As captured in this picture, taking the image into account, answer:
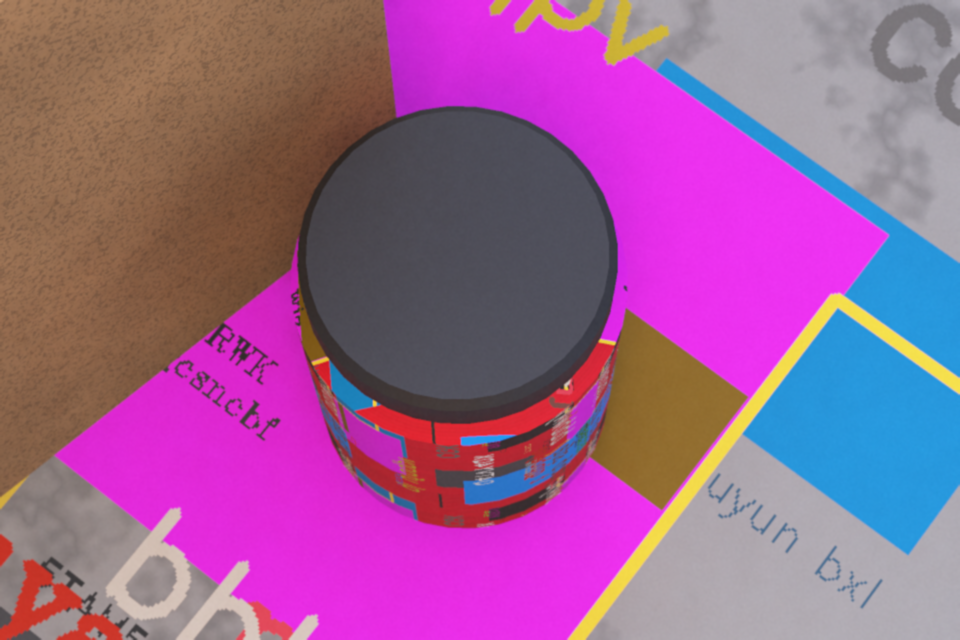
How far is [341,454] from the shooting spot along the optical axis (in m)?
0.56

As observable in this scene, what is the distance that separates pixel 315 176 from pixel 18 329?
0.09 metres

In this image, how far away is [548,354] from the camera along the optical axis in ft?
1.55

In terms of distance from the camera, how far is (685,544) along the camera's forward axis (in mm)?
578

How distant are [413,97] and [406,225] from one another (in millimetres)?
138

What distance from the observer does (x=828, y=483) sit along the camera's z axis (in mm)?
582

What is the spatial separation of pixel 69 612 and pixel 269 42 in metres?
0.18

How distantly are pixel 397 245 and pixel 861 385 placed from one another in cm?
16.2

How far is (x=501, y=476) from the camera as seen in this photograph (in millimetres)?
522

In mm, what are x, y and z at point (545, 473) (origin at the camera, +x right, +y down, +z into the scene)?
(15, 36, 539)

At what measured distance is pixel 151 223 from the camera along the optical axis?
50.6cm

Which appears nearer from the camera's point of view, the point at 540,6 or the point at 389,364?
the point at 389,364

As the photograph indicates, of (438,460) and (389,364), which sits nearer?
(389,364)

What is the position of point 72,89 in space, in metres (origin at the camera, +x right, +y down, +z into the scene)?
(-0.076, -0.043, 0.426)

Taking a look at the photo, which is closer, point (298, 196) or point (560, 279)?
point (560, 279)

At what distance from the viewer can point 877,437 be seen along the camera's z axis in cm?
58.5

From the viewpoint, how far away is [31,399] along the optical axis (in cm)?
54.2
